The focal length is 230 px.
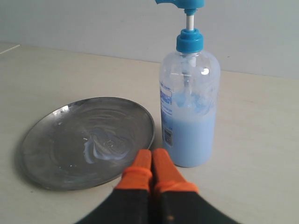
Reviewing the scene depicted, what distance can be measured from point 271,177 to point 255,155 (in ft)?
0.155

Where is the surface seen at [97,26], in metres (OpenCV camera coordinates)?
(-0.171, -0.259, 0.781)

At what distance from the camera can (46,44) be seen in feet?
3.110

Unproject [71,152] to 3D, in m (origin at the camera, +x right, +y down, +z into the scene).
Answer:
(-0.149, 0.093, 0.444)

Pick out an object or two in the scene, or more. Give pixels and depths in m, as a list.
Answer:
- upright blue bottle [189,106]: 0.322 m

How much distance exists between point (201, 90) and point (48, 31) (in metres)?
0.789

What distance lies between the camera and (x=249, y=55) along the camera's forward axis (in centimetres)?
61.6

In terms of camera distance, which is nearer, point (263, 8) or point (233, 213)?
point (233, 213)

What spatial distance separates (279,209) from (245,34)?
425mm

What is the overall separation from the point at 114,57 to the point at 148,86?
249 millimetres

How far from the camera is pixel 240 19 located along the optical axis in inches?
22.67

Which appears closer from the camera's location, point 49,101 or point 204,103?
point 204,103

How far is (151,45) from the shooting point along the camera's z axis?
0.732 meters

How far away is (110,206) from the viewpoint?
0.070 metres

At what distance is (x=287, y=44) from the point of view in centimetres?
56.3

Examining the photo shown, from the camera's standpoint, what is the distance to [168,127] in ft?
1.190

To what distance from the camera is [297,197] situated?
33.4 cm

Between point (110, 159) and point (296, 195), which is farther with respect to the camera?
point (110, 159)
